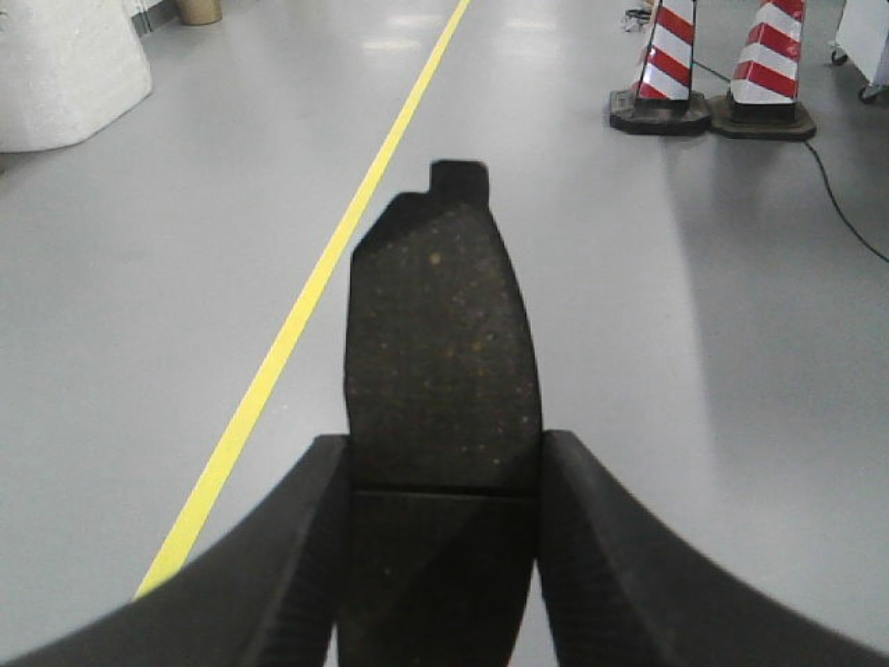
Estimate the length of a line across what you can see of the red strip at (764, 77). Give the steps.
True size ≈ 21.4 cm
Edges: (737, 68), (796, 88)
Size in the image = √((796 - 737)² + (88 - 68)²) = 62 px
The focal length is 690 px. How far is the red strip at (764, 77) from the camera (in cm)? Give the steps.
Depth = focal length × true size / size in the image = 690 × 21.4 / 62 = 238.2 cm
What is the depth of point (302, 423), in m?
1.468
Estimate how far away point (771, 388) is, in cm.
150.7
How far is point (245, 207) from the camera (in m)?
2.223
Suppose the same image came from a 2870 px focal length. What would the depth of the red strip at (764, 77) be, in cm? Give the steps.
Depth = focal length × true size / size in the image = 2870 × 21.4 / 62 = 990.6 cm
